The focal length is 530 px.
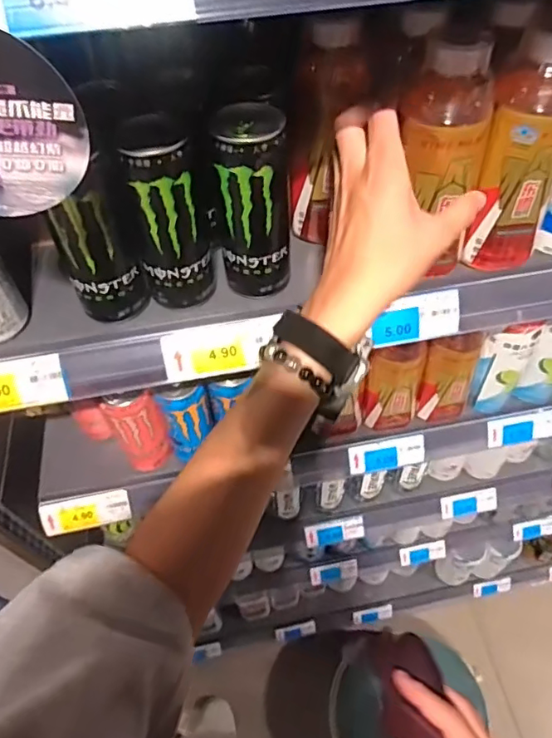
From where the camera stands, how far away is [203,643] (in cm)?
133.6

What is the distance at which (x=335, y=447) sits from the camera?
0.680 m

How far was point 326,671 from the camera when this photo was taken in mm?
1350

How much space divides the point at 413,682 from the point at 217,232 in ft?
1.204

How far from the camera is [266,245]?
41.1 cm

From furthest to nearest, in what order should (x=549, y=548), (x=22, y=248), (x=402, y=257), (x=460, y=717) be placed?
1. (x=549, y=548)
2. (x=22, y=248)
3. (x=460, y=717)
4. (x=402, y=257)

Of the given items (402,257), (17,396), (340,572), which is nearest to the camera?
(402,257)

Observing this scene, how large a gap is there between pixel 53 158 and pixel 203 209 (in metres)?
0.142

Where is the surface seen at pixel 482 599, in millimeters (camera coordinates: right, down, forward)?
(524, 580, 1391)

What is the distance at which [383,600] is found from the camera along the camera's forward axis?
1.362 meters

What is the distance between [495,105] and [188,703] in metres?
1.466

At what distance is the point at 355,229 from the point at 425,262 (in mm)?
50

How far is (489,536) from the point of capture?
1191 mm

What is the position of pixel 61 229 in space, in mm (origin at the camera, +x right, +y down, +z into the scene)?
(-150, -98, 367)

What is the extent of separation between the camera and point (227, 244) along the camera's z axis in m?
0.422

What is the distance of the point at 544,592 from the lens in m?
1.395

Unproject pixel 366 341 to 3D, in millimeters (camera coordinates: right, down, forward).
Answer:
(69, -21, 404)

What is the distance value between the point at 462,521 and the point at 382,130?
97.4 centimetres

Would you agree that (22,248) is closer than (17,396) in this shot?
No

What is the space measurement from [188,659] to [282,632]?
3.713ft

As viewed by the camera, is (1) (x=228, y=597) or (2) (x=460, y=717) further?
(1) (x=228, y=597)

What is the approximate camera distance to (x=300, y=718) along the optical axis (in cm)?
135.0
